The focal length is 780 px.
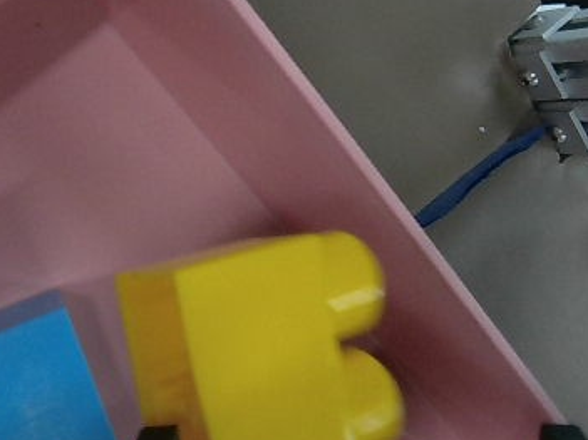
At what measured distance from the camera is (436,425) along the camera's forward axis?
1.214 feet

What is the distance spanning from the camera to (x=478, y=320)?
247 millimetres

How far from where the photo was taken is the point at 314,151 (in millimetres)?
237

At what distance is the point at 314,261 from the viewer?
0.732 feet

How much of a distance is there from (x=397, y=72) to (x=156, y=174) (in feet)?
0.38

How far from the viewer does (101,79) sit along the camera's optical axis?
28.8 centimetres

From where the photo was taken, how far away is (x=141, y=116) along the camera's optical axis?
296 millimetres

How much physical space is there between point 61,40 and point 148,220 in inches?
2.92

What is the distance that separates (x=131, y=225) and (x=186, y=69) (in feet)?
0.21

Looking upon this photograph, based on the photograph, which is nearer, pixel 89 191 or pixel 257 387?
pixel 257 387

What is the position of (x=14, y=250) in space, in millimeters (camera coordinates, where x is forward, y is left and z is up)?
(284, 101, -11)

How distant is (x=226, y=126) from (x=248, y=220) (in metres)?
0.05

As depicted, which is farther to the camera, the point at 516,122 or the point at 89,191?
the point at 516,122

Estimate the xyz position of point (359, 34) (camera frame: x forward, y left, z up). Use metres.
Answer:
(0.329, -0.028, 0.080)

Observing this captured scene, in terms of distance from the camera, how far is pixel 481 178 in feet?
1.19

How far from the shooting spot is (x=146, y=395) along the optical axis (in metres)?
0.20

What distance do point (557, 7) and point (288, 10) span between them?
0.14 metres

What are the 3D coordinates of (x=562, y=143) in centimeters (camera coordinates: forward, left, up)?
(36.8, -12.8, 3.7)

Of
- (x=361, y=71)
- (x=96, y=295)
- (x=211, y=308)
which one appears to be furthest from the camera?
(x=361, y=71)

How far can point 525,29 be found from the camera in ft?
1.16

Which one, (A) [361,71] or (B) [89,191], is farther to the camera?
(A) [361,71]

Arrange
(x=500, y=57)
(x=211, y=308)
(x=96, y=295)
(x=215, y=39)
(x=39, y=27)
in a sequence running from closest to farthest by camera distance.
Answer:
(x=211, y=308) < (x=215, y=39) < (x=39, y=27) < (x=96, y=295) < (x=500, y=57)

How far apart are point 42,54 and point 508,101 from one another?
21.0cm
